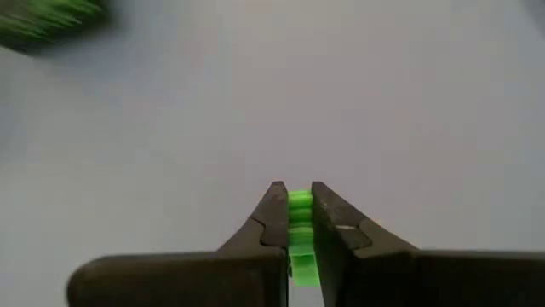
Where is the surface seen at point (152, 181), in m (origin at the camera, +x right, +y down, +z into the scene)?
(-0.088, 0.022, 0.206)

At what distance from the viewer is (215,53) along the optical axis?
0.762 feet

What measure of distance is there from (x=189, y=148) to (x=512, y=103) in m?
0.242

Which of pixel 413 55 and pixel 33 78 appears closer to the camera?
pixel 413 55

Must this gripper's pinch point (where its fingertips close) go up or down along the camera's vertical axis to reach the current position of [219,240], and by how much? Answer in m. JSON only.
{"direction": "down", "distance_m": 0.043}

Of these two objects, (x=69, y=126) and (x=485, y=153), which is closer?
(x=485, y=153)

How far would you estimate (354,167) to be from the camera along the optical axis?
0.197 metres

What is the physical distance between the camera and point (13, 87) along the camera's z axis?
0.781 ft

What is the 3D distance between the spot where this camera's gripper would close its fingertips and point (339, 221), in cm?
3.7

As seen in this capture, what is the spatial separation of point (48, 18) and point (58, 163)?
4.45 inches

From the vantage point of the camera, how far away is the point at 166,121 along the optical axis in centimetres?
21.8

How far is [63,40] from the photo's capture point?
0.240m

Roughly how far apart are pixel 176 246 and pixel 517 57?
0.290m

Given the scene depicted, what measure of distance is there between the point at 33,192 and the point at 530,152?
0.365 metres

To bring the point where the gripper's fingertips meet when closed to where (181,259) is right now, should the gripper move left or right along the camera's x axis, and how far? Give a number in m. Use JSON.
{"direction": "left", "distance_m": 0.022}

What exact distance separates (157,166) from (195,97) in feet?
0.202

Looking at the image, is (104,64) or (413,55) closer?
(413,55)

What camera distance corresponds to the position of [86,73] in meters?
0.237

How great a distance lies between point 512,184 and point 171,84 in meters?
0.261

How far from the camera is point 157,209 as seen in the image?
200 mm

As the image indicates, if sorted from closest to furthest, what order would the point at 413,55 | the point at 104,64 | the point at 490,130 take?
1. the point at 490,130
2. the point at 413,55
3. the point at 104,64

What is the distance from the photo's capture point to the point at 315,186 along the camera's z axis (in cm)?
10.0

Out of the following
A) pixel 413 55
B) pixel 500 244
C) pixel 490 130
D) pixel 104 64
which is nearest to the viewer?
pixel 500 244

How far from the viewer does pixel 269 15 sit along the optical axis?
9.40 inches

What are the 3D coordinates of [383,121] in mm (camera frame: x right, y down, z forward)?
(84, -22, 205)

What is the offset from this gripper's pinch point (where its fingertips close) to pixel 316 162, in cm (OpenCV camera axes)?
(2.2, -1.1, 9.1)

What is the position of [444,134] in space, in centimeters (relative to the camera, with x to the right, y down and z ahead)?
(12.5, -1.2, 19.9)
